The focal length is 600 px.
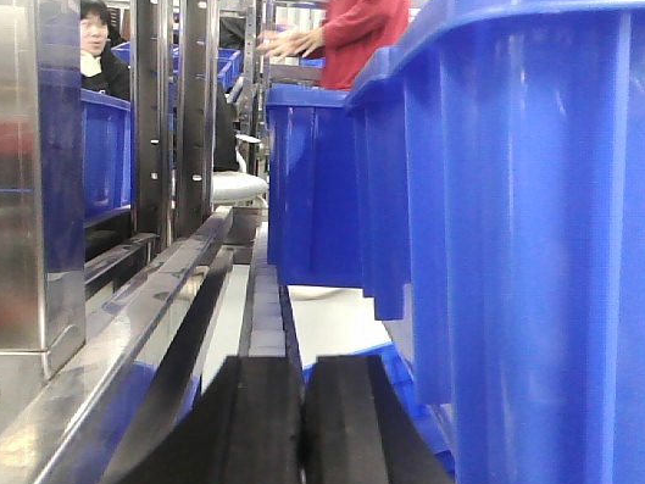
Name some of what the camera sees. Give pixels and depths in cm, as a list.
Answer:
- blue bin (550, 261): 17.3 cm

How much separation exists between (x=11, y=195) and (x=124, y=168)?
2.226 ft

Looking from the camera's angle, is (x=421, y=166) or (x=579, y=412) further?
(x=421, y=166)

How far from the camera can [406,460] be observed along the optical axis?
0.085 m

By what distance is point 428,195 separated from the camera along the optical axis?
9.35 inches

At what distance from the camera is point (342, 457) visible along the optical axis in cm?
8.4

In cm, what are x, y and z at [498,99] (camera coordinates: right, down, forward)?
(4.8, -4.0, 16.9)

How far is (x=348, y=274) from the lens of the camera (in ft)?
1.770

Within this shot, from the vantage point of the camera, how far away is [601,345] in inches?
6.75

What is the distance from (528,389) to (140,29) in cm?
80.7

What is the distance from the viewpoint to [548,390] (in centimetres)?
18.3

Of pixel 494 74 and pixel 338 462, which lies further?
pixel 494 74

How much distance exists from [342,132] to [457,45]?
1.054 ft

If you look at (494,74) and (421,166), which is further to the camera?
(421,166)

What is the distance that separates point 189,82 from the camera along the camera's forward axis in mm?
904

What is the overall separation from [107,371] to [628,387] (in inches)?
7.44

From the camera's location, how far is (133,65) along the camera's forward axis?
822 mm

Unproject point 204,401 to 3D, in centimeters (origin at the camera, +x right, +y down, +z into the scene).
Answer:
(-1.9, 2.5, 9.5)
